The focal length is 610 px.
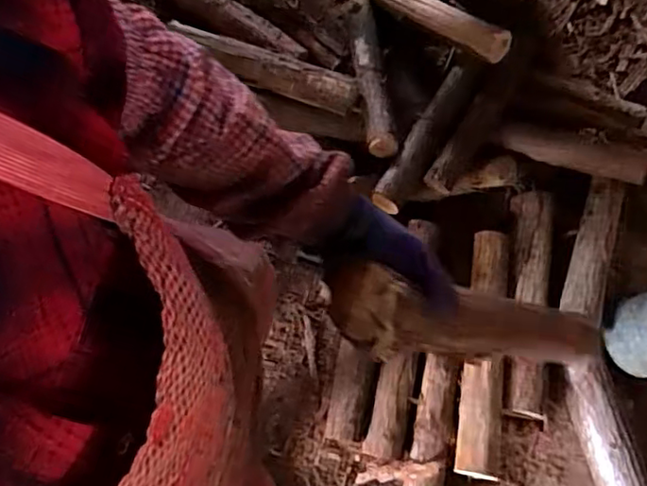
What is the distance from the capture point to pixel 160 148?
1.358ft

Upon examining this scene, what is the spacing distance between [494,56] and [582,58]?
430 millimetres

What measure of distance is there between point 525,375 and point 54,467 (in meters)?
1.207

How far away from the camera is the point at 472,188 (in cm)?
144.6

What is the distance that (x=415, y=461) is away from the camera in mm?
1284

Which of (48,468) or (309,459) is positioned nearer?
(48,468)

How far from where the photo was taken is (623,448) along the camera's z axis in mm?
1289

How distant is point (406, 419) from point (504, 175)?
1.973 feet

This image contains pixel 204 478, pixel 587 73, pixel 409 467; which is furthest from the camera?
pixel 587 73

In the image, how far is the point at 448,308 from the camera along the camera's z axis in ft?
1.808

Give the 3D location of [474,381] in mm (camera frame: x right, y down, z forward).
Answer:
(312, 282, 1301)

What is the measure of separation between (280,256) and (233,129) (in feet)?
3.381

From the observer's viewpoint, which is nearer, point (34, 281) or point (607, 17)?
point (34, 281)

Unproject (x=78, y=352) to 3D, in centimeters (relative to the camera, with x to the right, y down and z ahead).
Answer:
(-9.5, 4.2, 24.1)

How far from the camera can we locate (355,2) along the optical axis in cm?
161.7

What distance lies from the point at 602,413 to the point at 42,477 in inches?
51.37

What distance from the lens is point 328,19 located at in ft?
5.506

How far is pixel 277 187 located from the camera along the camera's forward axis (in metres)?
0.471

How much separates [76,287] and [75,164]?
0.048 metres

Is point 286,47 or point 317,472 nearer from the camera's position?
point 317,472

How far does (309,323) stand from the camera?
1.421m

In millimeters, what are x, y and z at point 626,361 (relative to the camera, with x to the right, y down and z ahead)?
(625, 240, 1298)

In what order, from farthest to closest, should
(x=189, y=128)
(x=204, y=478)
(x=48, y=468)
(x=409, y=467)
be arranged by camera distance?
1. (x=409, y=467)
2. (x=189, y=128)
3. (x=204, y=478)
4. (x=48, y=468)
